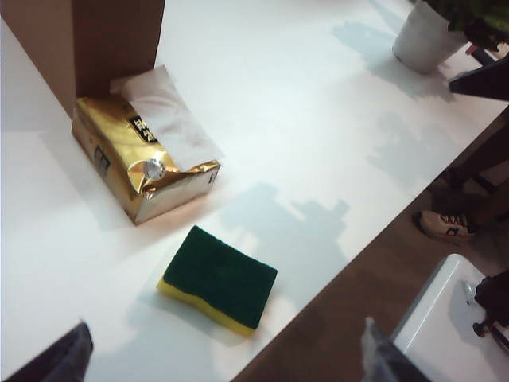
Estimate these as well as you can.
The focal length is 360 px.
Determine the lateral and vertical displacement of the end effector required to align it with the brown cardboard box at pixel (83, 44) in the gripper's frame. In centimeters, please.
left 15.9cm, up 3.6cm
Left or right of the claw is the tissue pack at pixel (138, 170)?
left
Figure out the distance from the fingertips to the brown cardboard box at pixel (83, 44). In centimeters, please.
33.7cm
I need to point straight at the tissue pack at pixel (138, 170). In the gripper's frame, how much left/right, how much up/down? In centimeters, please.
left 11.3cm, down 7.4cm
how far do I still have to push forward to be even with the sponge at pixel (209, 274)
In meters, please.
0.204m
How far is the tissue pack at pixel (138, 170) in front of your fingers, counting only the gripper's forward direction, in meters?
0.253m
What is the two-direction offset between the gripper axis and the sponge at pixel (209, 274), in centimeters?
left 4.3cm, down 16.2cm
